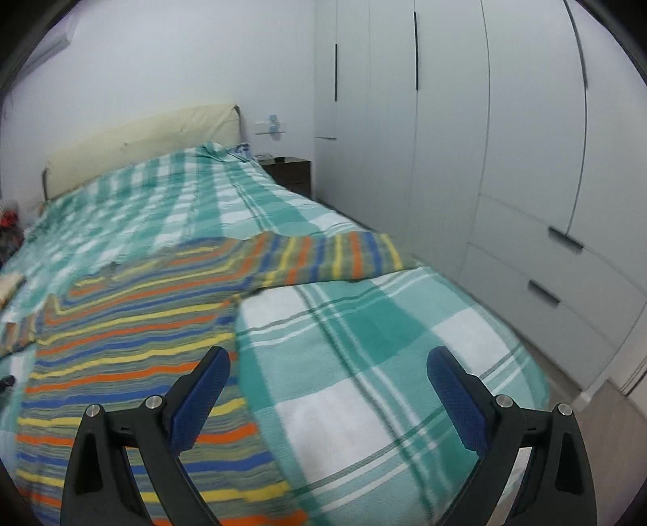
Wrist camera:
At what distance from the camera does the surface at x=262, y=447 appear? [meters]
0.159

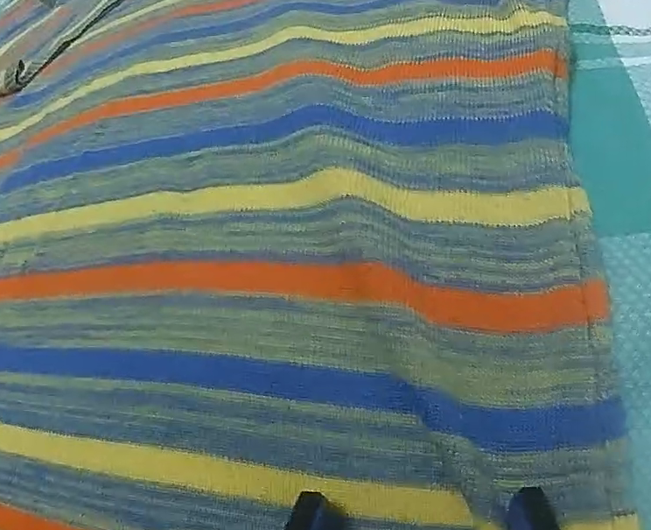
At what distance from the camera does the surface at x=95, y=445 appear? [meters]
0.128

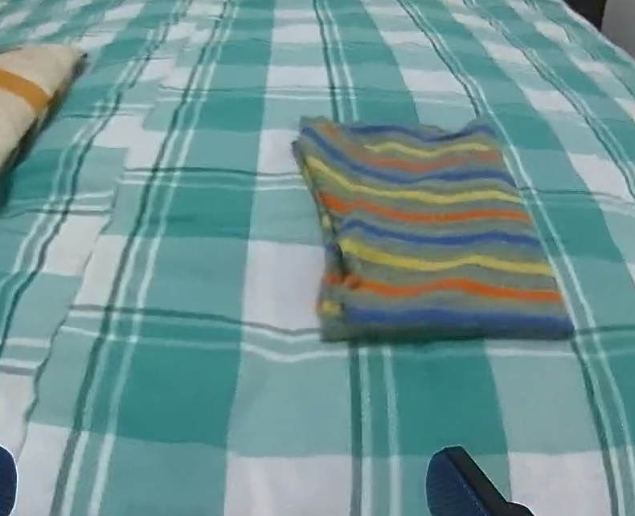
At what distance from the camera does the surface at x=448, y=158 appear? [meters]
0.453

